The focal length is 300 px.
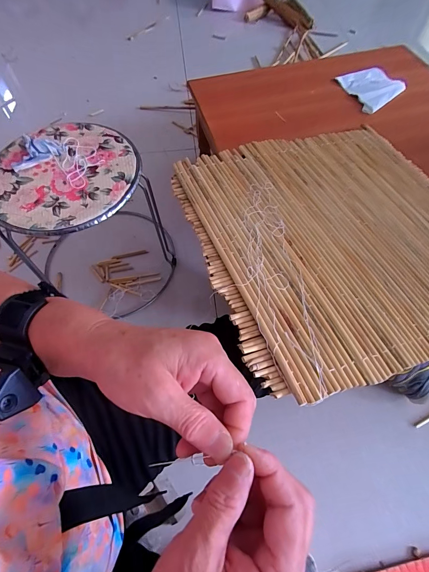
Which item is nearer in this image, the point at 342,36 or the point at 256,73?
the point at 256,73

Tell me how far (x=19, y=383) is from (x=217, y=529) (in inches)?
6.29

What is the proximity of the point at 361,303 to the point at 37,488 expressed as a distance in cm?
40.9

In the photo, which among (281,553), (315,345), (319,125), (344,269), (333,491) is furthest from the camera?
(319,125)

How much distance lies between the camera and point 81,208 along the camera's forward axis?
1.684 ft

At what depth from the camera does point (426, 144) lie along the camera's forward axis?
27.28 inches

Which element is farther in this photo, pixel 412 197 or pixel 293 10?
pixel 293 10

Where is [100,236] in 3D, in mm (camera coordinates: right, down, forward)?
(-343, -149, 895)

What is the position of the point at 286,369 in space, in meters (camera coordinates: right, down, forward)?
(0.083, 0.096, 0.344)

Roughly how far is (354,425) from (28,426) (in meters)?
0.593

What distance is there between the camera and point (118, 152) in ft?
1.908

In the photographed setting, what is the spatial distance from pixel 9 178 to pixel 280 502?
652 mm

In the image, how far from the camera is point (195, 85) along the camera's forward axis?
2.759ft

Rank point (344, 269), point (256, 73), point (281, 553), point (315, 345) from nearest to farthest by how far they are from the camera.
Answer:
point (281, 553)
point (315, 345)
point (344, 269)
point (256, 73)

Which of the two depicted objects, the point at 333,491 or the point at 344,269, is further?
the point at 333,491

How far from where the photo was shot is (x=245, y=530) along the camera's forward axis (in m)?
0.185

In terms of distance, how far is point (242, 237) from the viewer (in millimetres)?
463

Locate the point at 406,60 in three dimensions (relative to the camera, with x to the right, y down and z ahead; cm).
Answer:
(55.1, -64.9, 85.4)

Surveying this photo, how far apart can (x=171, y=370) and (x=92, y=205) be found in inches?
16.81

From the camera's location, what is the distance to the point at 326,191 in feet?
1.822

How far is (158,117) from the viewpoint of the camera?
119.5 cm

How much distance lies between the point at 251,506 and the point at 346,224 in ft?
1.463

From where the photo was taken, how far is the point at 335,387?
1.111 feet
